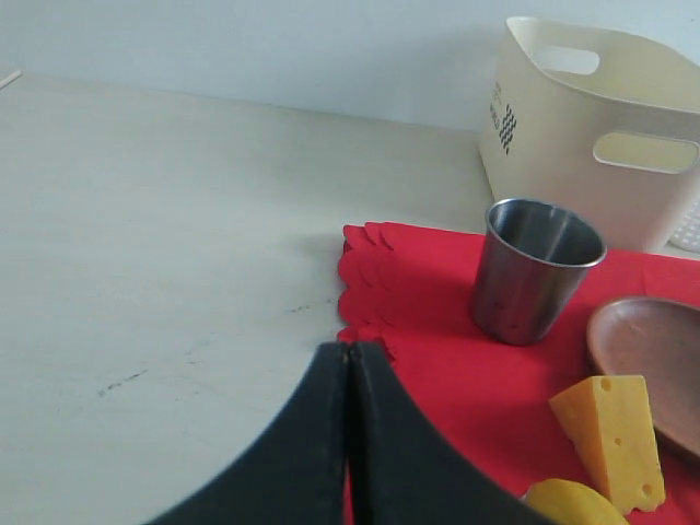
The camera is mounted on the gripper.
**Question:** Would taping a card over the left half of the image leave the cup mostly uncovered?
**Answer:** yes

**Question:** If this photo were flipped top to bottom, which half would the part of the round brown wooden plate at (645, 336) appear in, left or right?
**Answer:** right

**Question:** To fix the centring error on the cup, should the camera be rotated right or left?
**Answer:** right

